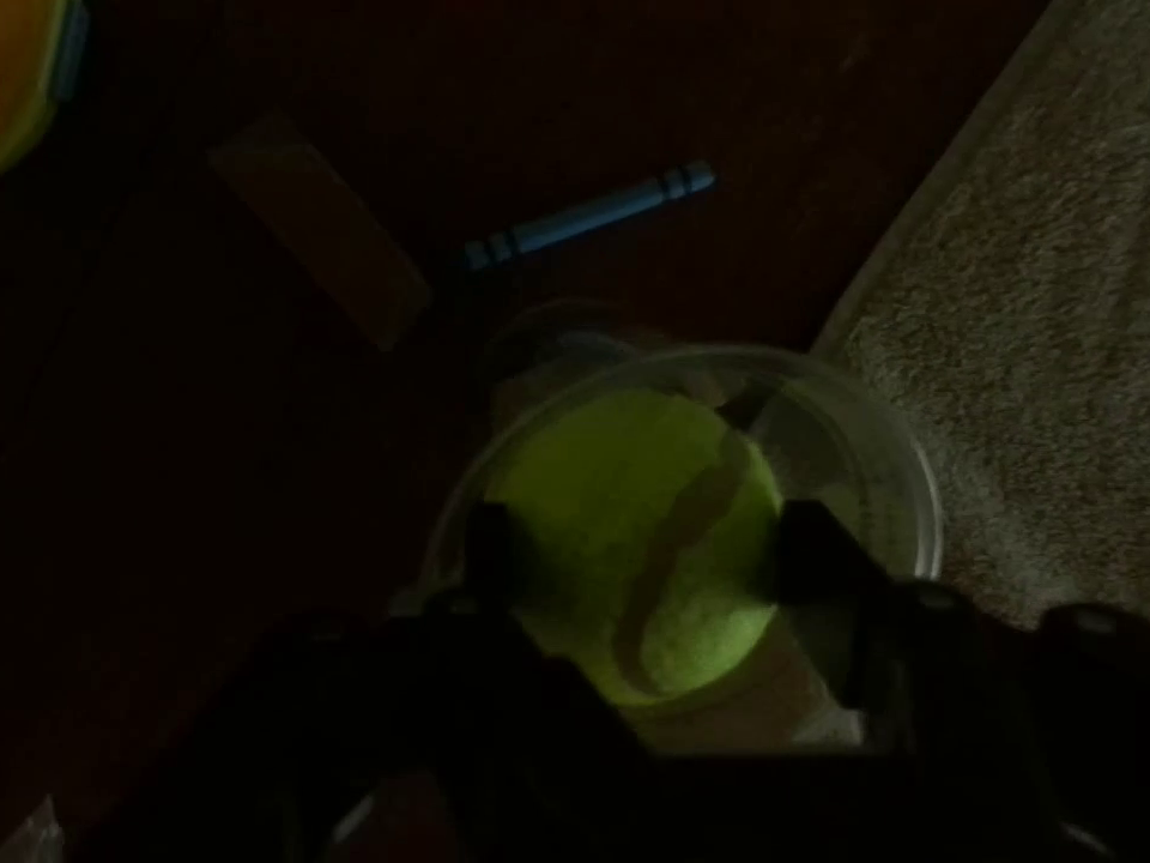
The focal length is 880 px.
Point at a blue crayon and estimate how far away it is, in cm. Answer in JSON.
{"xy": [588, 216], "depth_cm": 24.6}
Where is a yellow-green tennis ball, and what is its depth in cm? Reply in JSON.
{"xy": [641, 480], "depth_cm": 15.9}
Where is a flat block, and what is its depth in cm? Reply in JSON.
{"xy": [321, 233], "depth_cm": 22.0}
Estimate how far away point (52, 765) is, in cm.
26.4
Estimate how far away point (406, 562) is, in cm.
26.7
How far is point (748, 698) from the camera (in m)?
0.28
